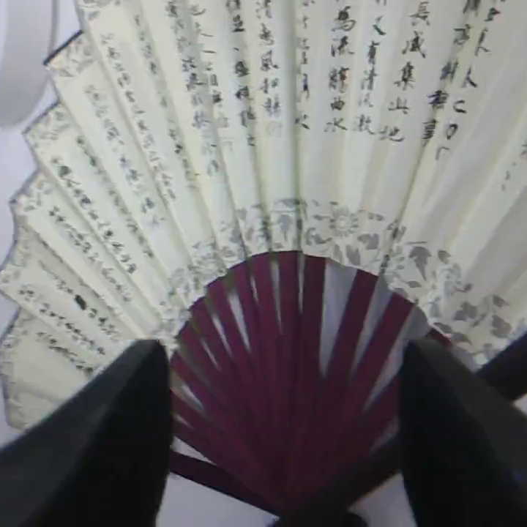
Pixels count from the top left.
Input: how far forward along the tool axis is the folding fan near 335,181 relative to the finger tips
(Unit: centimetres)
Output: 12.3 centimetres.
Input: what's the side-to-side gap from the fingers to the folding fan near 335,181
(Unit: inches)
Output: Right 0.8 inches.
